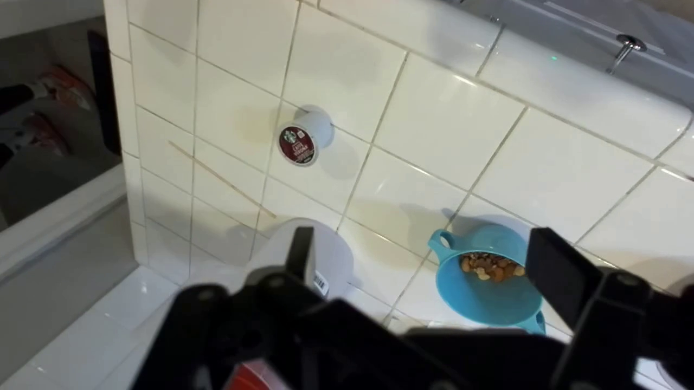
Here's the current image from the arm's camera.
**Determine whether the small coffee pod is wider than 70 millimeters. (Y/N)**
N

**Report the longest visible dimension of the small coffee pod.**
64 millimeters

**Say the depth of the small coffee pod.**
388 millimeters

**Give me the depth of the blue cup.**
408 millimeters

